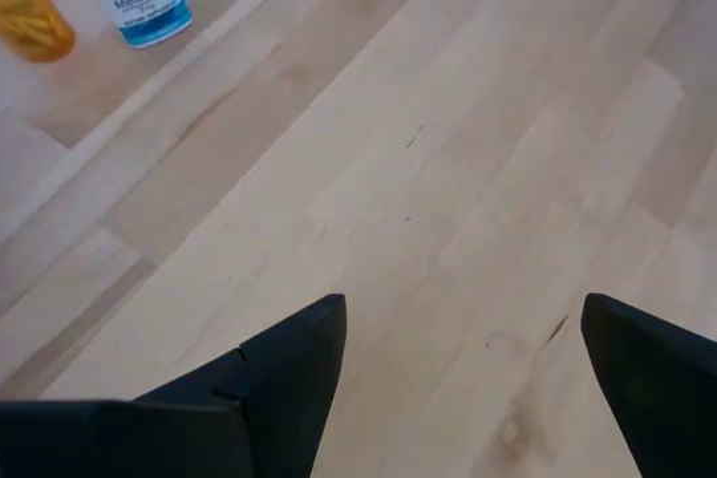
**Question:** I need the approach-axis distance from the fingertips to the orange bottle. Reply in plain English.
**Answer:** 19.4 centimeters forward.

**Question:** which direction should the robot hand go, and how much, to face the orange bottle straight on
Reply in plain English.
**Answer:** Move the gripper 25.1 centimeters left and 9.1 centimeters up.

